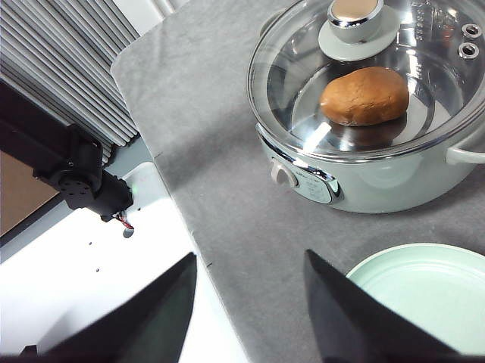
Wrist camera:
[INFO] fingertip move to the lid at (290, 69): Right by 5.2cm / up by 4.6cm / forward by 34.5cm.
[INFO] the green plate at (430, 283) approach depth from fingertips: 17.7cm.
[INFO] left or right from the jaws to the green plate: Right.
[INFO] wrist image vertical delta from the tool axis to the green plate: Down by 14.7cm.
